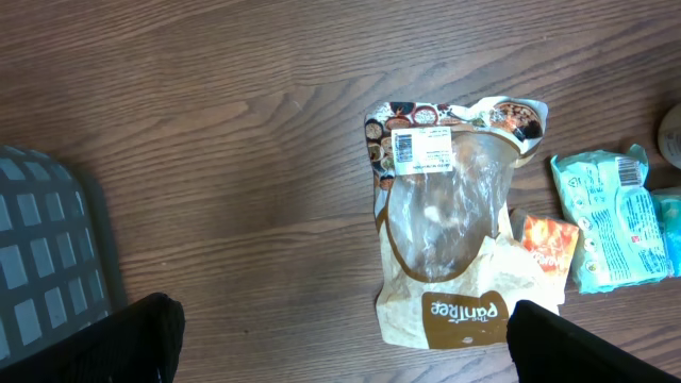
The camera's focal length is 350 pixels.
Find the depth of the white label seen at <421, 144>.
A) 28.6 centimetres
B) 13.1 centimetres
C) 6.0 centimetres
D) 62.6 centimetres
A
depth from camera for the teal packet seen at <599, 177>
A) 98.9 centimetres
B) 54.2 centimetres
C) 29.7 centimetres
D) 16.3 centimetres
C
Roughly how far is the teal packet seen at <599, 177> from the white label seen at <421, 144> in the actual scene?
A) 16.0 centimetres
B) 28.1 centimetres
A
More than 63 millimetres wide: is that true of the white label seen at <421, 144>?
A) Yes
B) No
B
